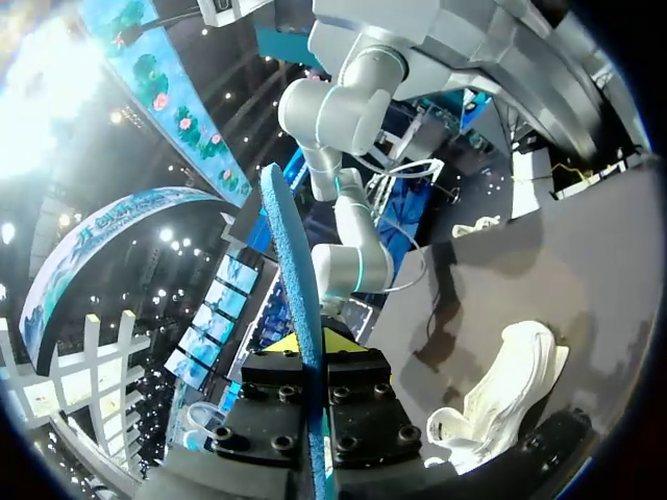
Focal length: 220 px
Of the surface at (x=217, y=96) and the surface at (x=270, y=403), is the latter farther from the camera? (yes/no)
No
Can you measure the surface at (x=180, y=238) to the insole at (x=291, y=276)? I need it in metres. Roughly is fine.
Just about 5.9 metres.
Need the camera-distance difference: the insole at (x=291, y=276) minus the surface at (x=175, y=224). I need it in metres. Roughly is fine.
Looks like -4.3 metres.
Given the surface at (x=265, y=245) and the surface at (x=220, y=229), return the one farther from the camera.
The surface at (x=220, y=229) is further away.
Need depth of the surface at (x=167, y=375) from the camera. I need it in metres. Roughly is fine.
That's 5.0 metres.
